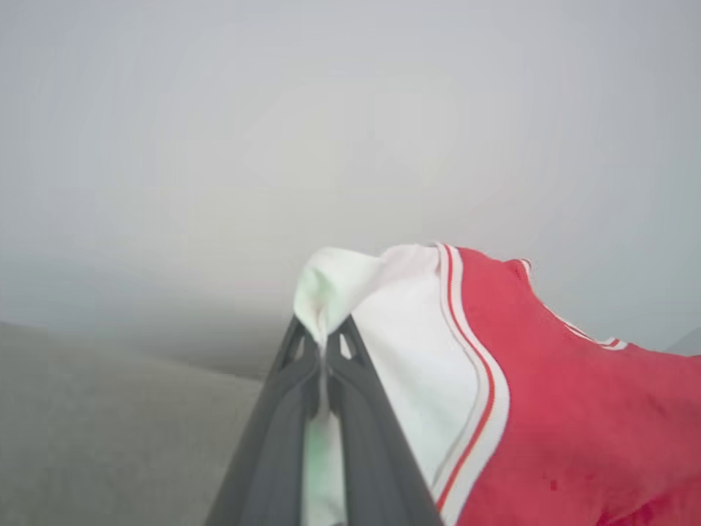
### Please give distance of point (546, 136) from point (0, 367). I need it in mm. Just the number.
496

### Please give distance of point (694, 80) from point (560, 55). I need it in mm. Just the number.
142

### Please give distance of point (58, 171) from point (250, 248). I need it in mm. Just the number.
209

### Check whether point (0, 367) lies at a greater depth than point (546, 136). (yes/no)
No.

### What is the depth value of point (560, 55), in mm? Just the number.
320

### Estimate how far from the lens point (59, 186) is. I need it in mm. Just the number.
351

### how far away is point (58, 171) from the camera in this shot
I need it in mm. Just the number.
345

